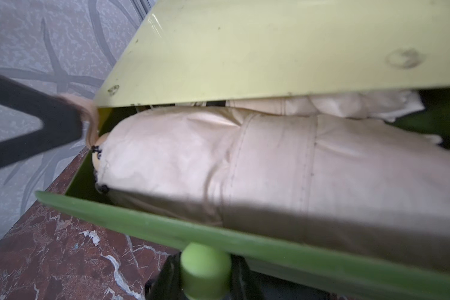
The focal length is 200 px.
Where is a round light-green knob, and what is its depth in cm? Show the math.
Pixel: (205, 266)
Edge pixels: (180, 272), (230, 278)
Span in the image = √((230 - 180)² + (278 - 272)²) = 50 px
Physical span ≈ 2.0 cm
Depth = focal length × physical span / span in the image = 200 × 2.0 / 50 = 8.0 cm
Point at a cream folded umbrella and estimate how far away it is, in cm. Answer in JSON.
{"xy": [265, 169], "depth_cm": 8.1}
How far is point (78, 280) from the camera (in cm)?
31.7
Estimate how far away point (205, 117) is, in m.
0.10
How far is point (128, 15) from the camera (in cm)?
57.3
